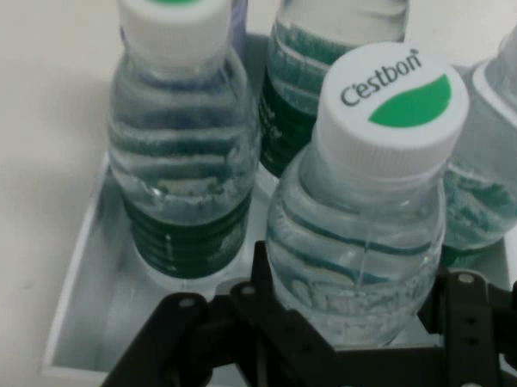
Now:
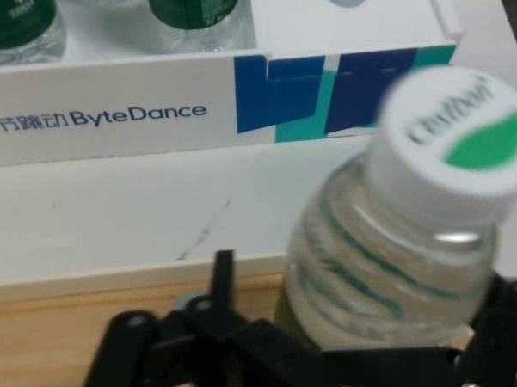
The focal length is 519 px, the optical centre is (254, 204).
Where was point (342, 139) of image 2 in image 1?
out of view
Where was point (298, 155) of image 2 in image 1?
out of view
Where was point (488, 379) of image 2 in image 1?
on the gripper
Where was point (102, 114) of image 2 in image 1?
out of view
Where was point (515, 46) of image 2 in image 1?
out of view
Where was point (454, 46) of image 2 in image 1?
out of view
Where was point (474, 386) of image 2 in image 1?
on the gripper
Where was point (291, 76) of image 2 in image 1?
out of view
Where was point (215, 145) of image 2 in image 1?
out of view
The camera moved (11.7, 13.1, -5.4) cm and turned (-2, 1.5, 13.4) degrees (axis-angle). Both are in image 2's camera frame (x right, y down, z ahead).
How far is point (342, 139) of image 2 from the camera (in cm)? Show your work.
Match in image 1: out of view, so can't triangulate
Depth ≈ 33.5 cm
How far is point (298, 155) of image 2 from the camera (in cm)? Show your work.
Match in image 1: out of view, so can't triangulate
Depth ≈ 32.9 cm
